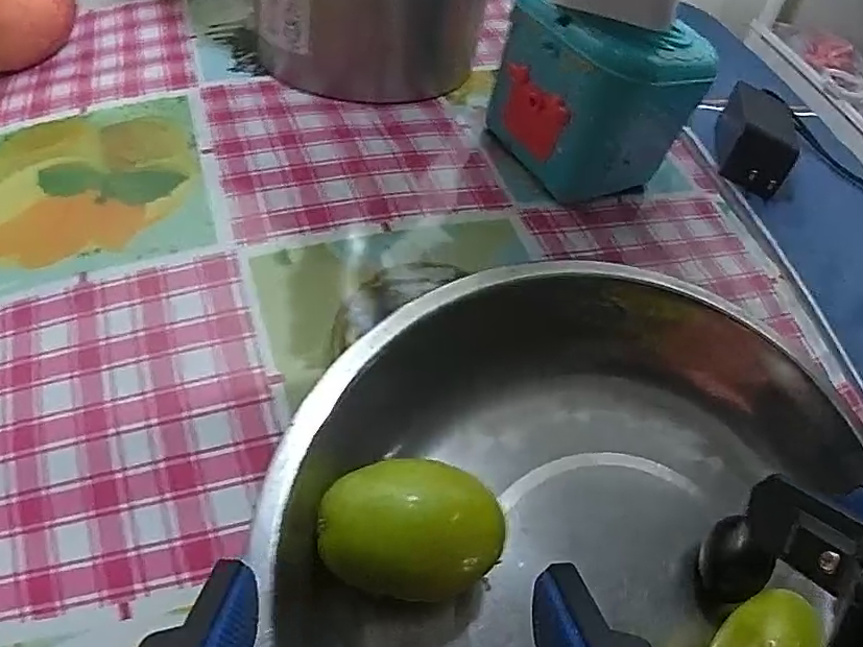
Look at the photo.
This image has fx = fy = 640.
- gripper opening for the green oval fruit located at (x=415, y=529): 5.0 centimetres
- less depth (the teal box located at (x=595, y=96) vs the green oval fruit located at (x=415, y=529)): the green oval fruit
- point-to-point distance the steel bowl located at (x=618, y=407)–the green oval fruit located at (x=415, y=529): 10.7 centimetres
- the steel bowl located at (x=618, y=407) observed depth: 22.8 centimetres
